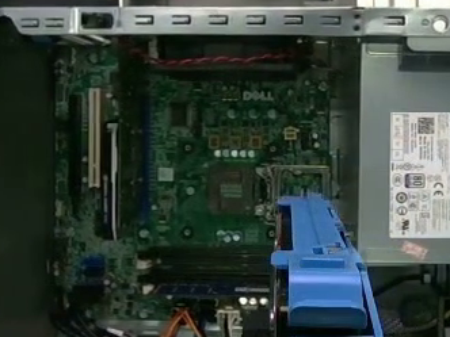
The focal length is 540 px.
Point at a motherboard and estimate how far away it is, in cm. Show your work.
Pixel: (182, 149)
Edge pixels: (56, 180), (331, 182)
Size in the image = √((331 - 56)² + (182 - 180)²) = 275 px
Actual size ≈ 24.2 cm
Depth = focal length · actual size / size in the image = 540 · 24.2 / 275 = 47.5 cm
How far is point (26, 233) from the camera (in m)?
0.41
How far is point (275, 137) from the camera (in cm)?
47.1
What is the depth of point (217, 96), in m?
0.47
